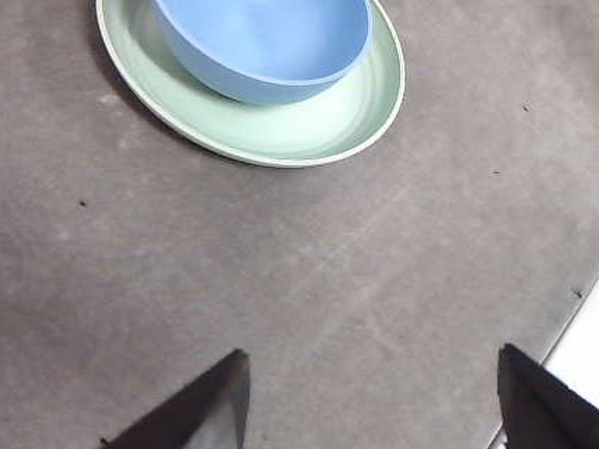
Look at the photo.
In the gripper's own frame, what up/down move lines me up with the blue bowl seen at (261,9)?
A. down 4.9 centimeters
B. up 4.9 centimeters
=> B
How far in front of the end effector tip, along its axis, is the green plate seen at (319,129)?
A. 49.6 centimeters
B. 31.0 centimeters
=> B
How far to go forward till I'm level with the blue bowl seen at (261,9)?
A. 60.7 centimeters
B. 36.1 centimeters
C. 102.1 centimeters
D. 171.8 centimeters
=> B
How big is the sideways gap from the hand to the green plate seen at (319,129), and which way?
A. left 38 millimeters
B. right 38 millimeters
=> A
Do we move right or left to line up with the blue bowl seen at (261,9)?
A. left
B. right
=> A
